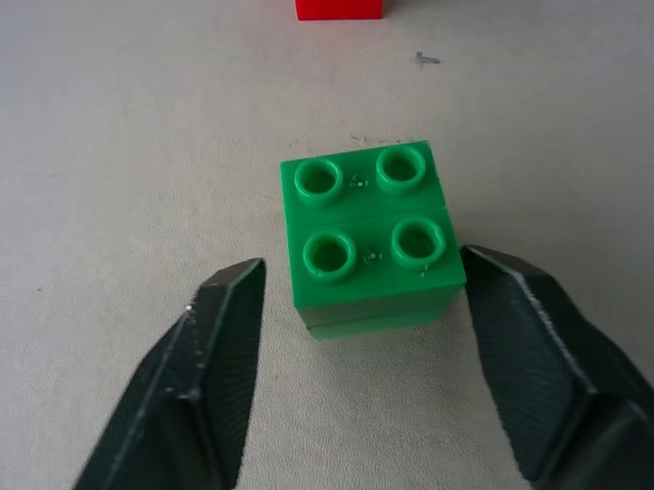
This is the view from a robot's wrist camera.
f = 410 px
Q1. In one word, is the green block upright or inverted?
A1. Upright.

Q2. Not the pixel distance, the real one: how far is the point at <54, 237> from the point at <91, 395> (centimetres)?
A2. 5.1

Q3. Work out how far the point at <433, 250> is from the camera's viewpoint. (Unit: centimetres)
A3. 8.2

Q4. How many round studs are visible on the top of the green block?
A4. There are four round studs on the top of the green block.

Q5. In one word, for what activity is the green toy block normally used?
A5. Building.

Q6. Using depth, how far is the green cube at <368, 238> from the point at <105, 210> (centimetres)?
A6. 9.0

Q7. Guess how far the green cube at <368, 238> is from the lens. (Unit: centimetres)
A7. 8.2

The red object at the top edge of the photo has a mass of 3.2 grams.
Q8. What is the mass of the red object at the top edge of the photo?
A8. The red object has a mass of 3.2 grams.

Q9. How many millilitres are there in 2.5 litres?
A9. There are 2,500 millilitres in 2.5 litres.

